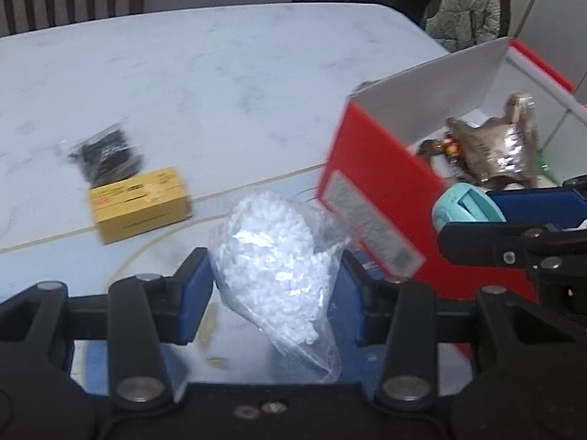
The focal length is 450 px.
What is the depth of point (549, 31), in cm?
175.9
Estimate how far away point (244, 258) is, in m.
0.14
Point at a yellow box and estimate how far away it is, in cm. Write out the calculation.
Pixel: (151, 200)
Opposite edges: (132, 177), (148, 230)
Span in the image = sqrt((148 - 132)^2 + (230 - 177)^2) = 55 px
True span ≈ 4.1 cm
Depth = focal length * true span / span in the image = 450 * 4.1 / 55 = 33.5 cm
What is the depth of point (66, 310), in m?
0.09
